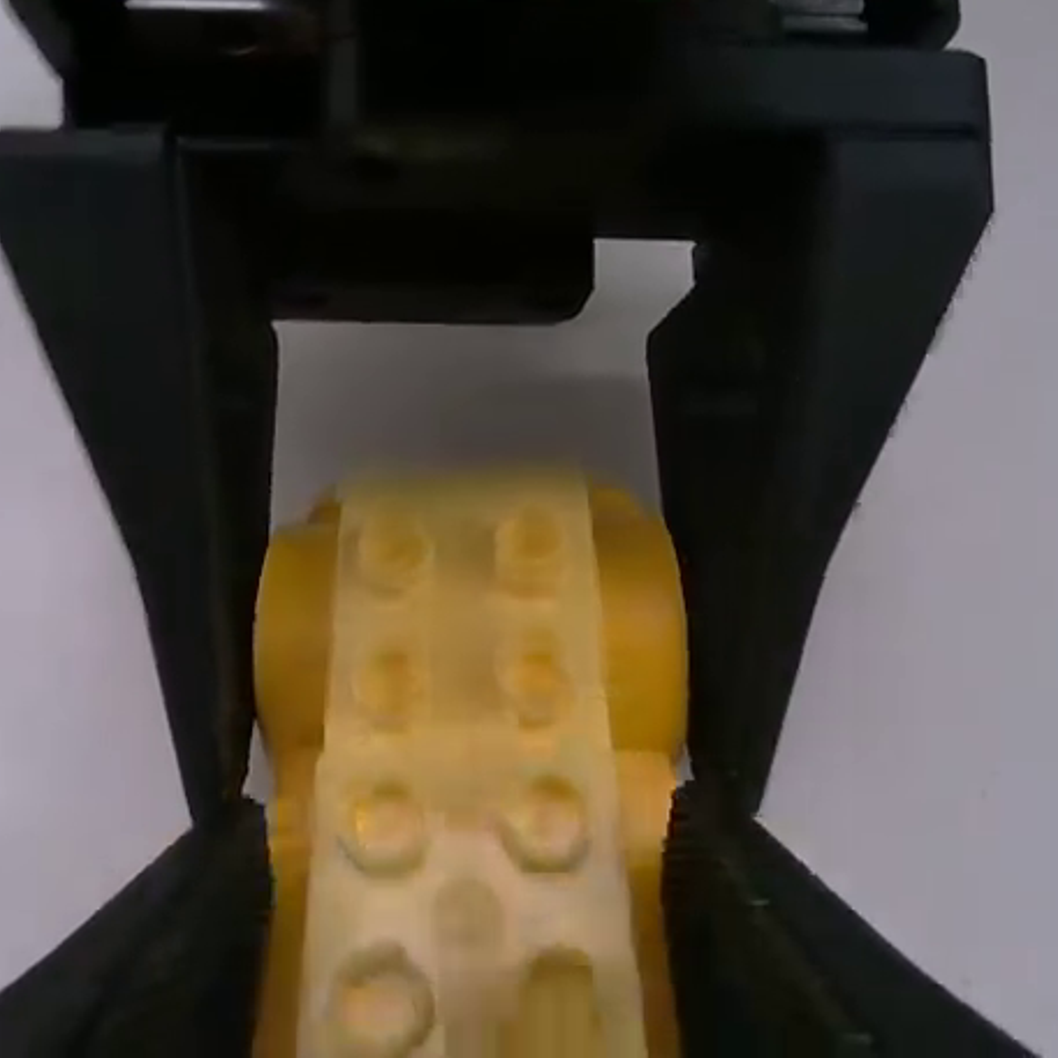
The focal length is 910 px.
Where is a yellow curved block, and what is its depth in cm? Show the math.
Position in the image: (473, 640)
Opposite edges: (276, 766), (672, 766)
Size in the image = 672 - 276 = 396 px
Physical size ≈ 4.4 cm
Depth = focal length × physical size / size in the image = 910 × 4.4 / 396 = 10.1 cm
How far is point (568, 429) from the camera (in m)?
0.170
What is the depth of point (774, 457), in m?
0.098
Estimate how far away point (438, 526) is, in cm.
10.8
